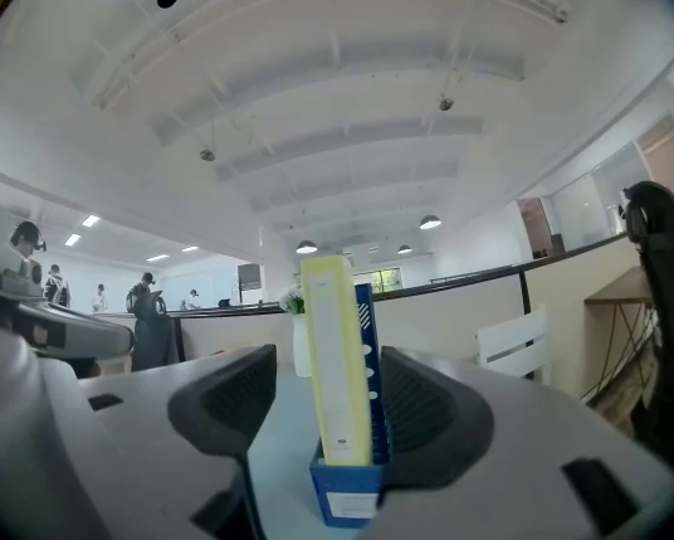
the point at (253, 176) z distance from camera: 142.1 in
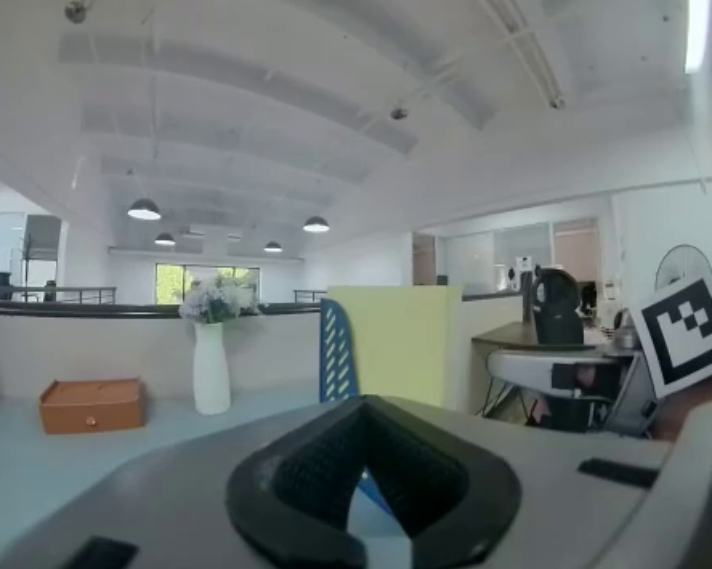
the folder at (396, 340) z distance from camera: 11.8 in
